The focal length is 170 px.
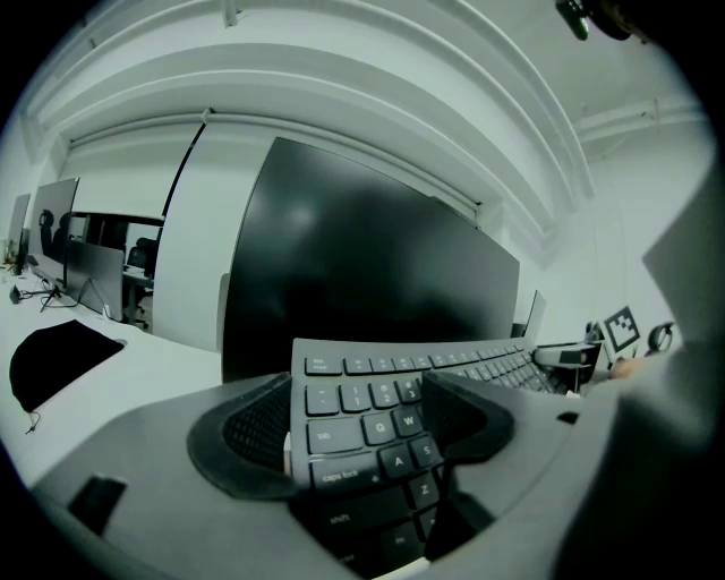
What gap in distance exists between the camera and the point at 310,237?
0.164 metres

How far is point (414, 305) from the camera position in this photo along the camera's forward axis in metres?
0.217

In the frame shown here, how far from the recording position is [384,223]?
19.3 centimetres

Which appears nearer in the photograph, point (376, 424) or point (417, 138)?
point (376, 424)

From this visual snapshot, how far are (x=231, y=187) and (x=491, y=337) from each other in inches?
41.77

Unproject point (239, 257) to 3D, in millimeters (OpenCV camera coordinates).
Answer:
(-114, -30, 140)

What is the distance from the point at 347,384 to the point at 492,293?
33.8cm

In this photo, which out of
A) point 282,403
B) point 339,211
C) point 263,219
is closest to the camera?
point 282,403

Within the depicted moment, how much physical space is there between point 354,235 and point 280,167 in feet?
0.352

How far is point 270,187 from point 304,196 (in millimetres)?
36

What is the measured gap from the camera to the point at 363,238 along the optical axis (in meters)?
0.185

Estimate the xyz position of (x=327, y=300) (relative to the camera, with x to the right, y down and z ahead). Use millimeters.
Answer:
(-34, 12, 175)

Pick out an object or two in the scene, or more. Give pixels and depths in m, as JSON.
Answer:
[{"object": "keyboard", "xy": [374, 399], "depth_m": 0.091}]

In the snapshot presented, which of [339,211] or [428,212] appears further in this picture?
[428,212]

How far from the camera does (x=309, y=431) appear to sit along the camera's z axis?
6.9 centimetres

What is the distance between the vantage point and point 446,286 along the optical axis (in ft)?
0.782

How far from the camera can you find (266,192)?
0.470 feet

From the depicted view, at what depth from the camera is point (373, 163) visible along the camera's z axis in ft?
2.600
